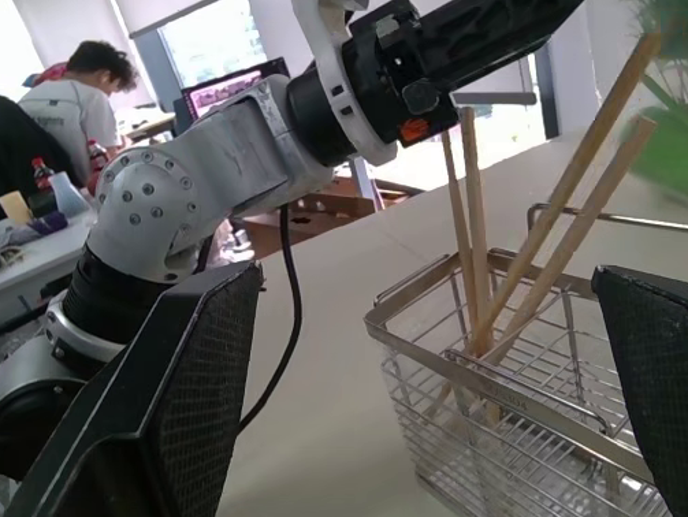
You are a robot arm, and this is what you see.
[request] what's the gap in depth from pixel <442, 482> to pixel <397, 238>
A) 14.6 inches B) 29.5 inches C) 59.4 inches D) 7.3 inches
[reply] A
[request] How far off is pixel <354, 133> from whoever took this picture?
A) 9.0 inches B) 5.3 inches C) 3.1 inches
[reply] A
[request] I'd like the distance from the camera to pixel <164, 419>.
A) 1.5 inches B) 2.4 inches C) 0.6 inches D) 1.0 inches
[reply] B
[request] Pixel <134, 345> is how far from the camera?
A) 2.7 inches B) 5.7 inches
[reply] A
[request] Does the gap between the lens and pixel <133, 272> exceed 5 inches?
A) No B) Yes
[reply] B
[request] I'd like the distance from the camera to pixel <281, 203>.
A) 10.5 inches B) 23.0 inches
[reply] A
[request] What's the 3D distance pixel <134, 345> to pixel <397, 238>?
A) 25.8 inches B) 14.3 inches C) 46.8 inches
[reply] A
